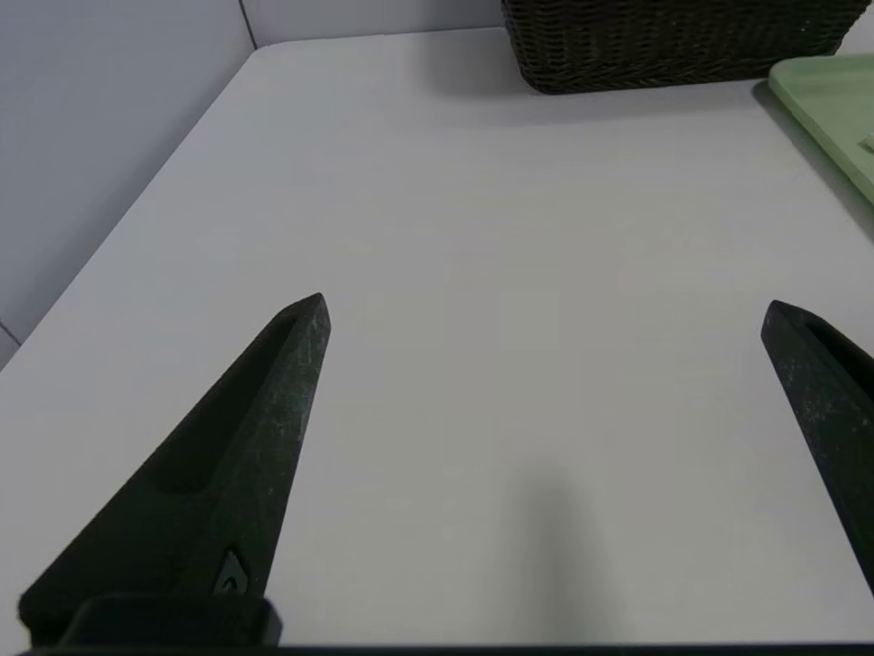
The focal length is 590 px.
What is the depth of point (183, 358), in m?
0.260
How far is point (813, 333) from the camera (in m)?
0.107
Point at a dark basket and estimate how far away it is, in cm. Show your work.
Location: (592, 44)
Edge pixels: (513, 46), (838, 46)
Size in pixels = 838 − 513 = 325 px
Physical size ≈ 23.9 cm
Depth = focal length × physical size / size in pixels = 590 × 23.9 / 325 = 43.4 cm
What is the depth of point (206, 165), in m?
0.392
